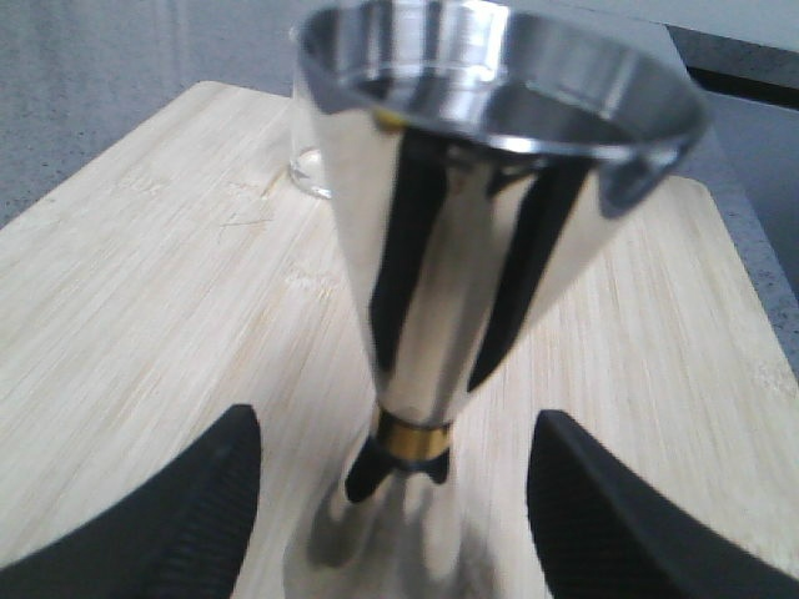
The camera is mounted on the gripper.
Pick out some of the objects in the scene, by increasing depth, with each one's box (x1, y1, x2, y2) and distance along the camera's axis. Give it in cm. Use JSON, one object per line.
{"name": "silver metal jigger", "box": [285, 0, 705, 599], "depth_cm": 5.7}
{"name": "clear glass cup", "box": [288, 69, 332, 200], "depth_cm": 28.4}

